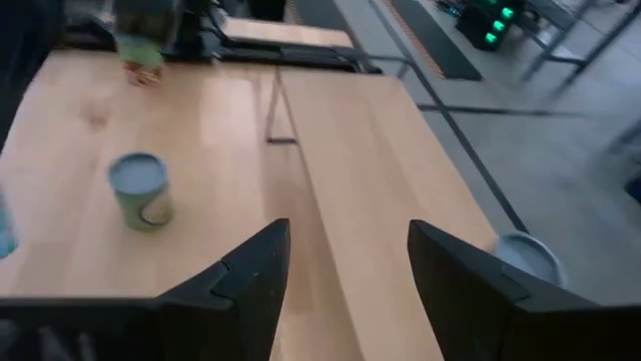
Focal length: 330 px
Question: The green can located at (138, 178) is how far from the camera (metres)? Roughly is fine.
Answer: 0.38 m, roughly.

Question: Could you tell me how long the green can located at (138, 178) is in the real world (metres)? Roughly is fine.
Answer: 0.10 m end to end.

